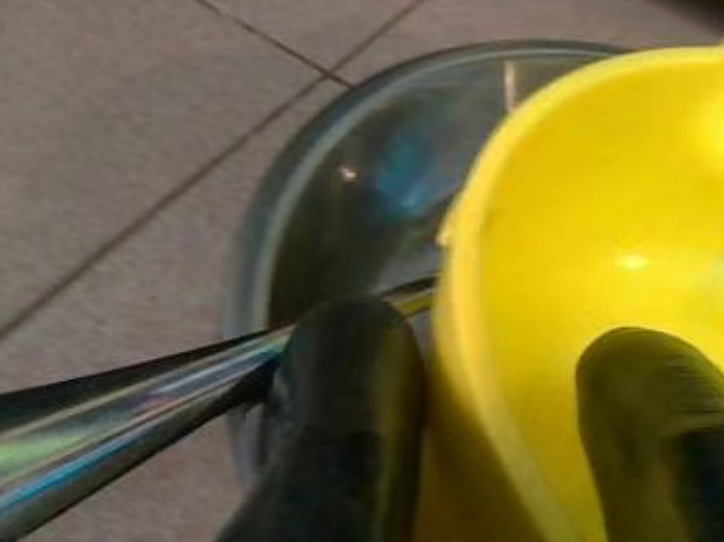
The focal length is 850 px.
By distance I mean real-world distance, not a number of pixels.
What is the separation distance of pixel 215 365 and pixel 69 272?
51 millimetres

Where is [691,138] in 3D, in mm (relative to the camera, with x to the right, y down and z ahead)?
(61, -24, 151)

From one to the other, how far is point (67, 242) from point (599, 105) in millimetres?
99

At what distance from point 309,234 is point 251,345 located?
0.03 meters

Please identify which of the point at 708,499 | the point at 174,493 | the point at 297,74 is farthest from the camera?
the point at 297,74

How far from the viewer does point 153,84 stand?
19.2 centimetres

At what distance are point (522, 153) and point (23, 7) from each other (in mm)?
131

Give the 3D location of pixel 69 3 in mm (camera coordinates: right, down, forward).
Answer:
(-66, -61, 203)

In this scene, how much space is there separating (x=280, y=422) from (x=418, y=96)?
4.19 inches

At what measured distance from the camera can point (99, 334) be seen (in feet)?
0.49

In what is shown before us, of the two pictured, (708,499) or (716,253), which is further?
(716,253)

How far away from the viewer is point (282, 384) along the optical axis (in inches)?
3.69

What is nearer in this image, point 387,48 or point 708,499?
point 708,499

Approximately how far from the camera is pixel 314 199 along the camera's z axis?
0.15 metres

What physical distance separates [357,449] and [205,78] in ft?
0.46

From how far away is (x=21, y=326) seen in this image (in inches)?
5.86

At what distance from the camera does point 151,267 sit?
0.530 ft

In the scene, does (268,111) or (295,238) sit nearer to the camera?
(295,238)

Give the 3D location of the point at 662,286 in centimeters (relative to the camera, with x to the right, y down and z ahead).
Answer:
(5.9, 0.3, 16.0)

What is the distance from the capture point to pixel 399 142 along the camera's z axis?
17.4cm

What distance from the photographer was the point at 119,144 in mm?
180

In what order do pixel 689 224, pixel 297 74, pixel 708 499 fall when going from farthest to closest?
pixel 297 74 > pixel 689 224 > pixel 708 499

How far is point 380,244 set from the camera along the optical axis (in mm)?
171
